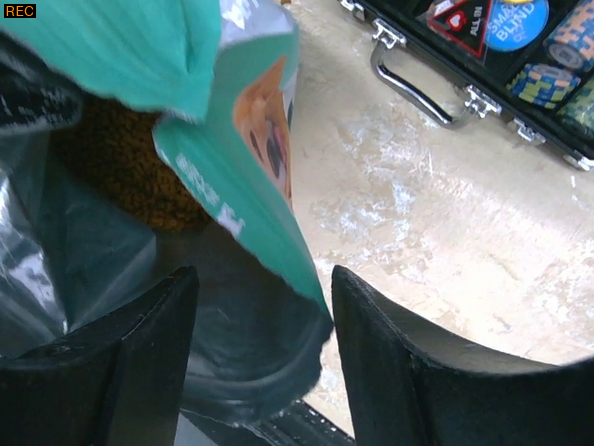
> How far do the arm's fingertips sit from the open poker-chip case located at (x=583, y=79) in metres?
Around 0.328 metres to the open poker-chip case located at (x=583, y=79).
